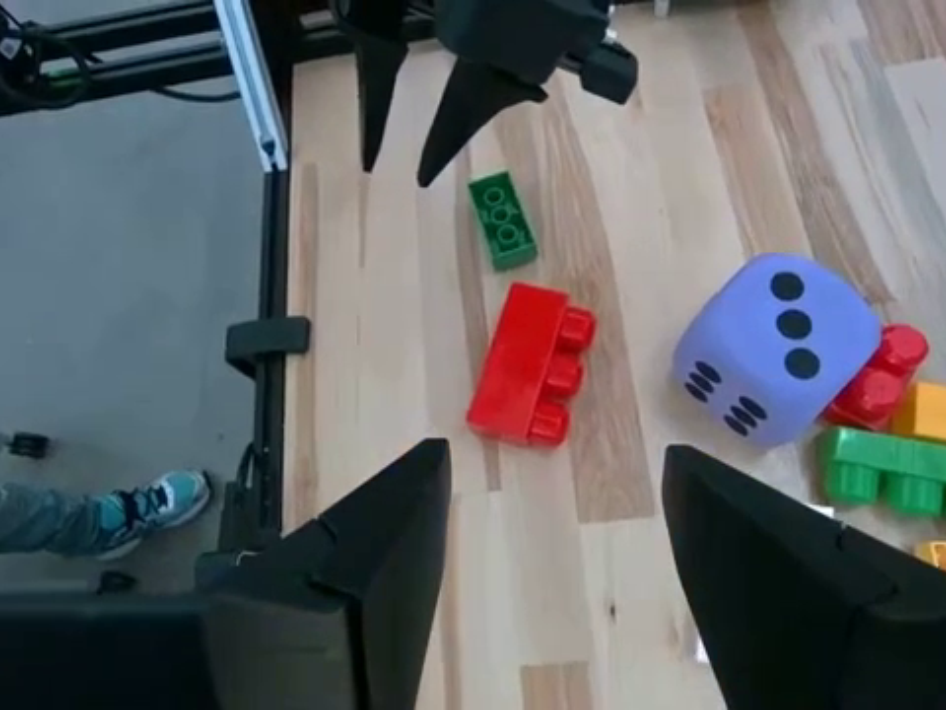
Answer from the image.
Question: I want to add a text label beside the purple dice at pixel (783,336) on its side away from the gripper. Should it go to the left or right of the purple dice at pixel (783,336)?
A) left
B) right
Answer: B

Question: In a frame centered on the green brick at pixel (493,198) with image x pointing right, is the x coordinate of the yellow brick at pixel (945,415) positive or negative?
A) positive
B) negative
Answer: A

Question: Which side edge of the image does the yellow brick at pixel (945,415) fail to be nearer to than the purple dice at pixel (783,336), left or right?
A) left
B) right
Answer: A

